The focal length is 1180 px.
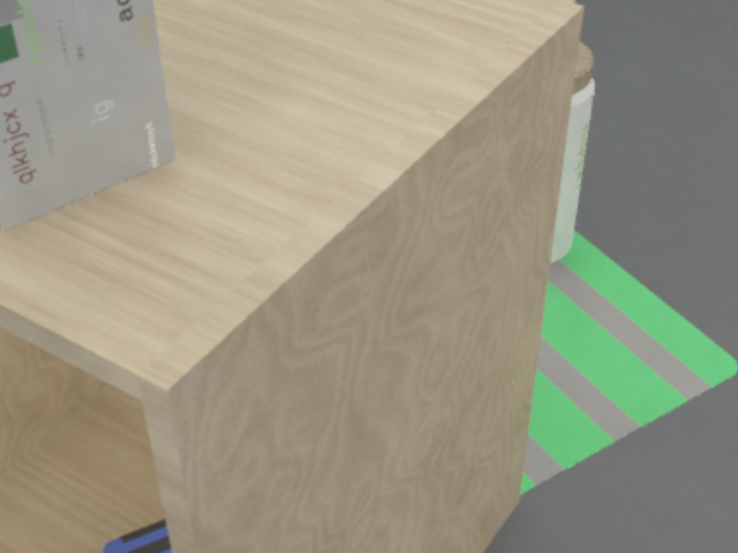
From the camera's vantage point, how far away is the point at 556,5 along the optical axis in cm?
45.7

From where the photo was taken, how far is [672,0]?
1.095 metres

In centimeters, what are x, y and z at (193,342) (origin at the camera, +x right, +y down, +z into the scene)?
(-4.7, 1.8, 31.7)

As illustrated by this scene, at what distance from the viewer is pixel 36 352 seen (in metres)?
0.646

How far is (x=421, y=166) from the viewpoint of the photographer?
384 millimetres

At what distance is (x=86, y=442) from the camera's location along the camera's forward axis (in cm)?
67.7

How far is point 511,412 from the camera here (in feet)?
1.892

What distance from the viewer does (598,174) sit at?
88.9cm

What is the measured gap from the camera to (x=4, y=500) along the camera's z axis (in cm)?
64.6

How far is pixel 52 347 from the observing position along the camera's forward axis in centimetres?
32.7
